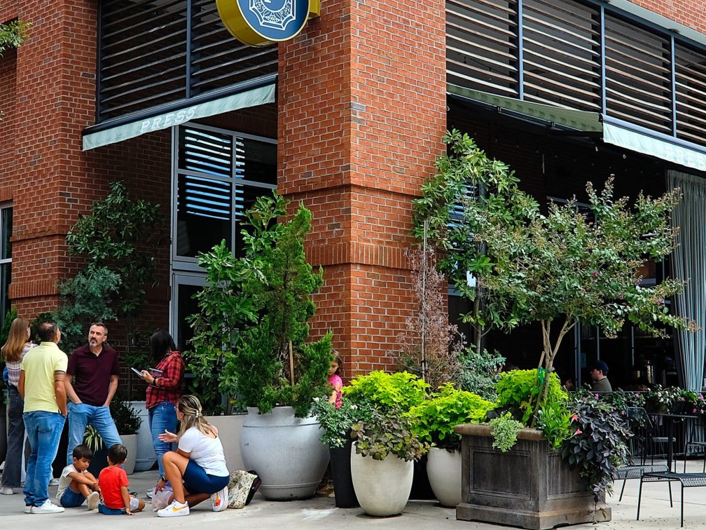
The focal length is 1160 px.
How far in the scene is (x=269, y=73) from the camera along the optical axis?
13146mm

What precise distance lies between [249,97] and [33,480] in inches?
184

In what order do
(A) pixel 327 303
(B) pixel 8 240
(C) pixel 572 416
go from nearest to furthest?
(C) pixel 572 416
(A) pixel 327 303
(B) pixel 8 240

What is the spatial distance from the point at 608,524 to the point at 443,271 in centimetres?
343

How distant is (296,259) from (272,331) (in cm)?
73

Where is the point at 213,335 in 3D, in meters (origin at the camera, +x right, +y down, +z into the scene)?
(-1.40, 0.71, 11.63)

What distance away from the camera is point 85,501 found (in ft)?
36.6

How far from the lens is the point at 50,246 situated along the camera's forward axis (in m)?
15.0

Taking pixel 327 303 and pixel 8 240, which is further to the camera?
pixel 8 240

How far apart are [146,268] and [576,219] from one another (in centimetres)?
566

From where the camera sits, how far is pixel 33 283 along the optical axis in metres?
15.2

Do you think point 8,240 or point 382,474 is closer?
point 382,474

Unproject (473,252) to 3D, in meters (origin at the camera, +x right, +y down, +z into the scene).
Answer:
(1.28, -0.13, 12.30)

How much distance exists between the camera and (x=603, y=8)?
15.3 metres

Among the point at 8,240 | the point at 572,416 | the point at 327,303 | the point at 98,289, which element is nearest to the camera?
the point at 572,416

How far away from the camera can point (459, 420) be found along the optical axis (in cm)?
1053

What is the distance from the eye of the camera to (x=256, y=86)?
41.8 feet

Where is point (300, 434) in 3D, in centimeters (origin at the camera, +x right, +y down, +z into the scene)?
(-51, 161, 1107)

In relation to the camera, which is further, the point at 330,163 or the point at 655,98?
the point at 655,98

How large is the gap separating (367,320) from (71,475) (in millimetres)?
3203

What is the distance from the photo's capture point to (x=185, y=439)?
1044cm

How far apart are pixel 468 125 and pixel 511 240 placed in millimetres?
6166

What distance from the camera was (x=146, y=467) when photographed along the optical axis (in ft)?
46.3
